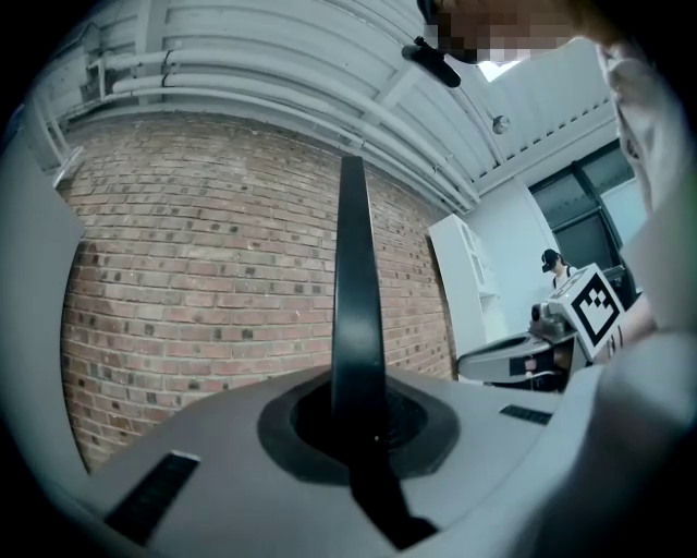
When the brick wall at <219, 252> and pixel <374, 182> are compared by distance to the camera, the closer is the brick wall at <219, 252>.
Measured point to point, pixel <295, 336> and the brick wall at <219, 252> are 17.6 inches apart.
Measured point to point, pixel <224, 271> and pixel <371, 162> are 60.6 inches apart.
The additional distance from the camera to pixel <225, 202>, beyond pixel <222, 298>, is 3.5 inches.
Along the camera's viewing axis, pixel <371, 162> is 54.0 inches out.
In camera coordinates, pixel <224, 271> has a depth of 21.1 inches.
